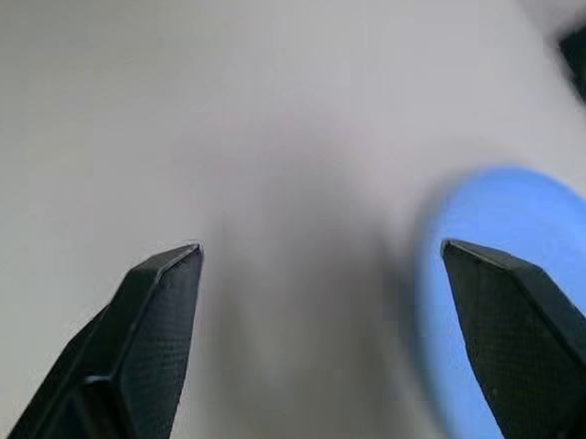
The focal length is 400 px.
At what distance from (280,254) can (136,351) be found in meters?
0.105

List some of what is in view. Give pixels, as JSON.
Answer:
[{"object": "blue plate", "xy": [512, 216]}]

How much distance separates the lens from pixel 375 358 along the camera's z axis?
0.164 m

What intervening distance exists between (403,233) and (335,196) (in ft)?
0.133

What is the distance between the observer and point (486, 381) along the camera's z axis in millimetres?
82

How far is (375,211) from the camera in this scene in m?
0.197

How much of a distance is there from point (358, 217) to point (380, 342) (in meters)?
0.058

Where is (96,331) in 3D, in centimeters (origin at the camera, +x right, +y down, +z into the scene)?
(-3.1, 1.8, 6.1)

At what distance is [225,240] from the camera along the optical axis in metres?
0.155

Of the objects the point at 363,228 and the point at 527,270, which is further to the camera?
the point at 363,228

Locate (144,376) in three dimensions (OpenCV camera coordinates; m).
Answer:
(-0.024, 0.026, 0.064)

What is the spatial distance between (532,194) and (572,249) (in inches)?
1.81

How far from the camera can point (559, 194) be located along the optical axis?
0.268m

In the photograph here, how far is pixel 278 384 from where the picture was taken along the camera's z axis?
133 mm

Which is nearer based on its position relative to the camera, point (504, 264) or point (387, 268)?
point (504, 264)

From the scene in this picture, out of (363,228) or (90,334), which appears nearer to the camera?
(90,334)

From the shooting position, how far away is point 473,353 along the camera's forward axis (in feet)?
0.286

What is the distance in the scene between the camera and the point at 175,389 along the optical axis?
7.7 centimetres
